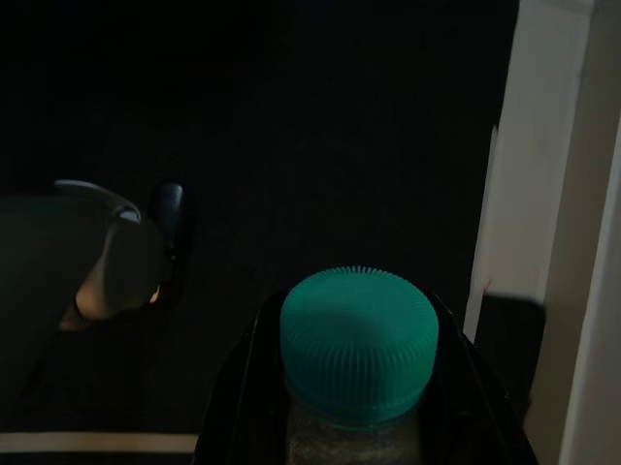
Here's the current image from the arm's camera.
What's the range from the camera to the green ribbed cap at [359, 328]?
6.5 cm.
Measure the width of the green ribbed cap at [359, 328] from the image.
2.6 cm.
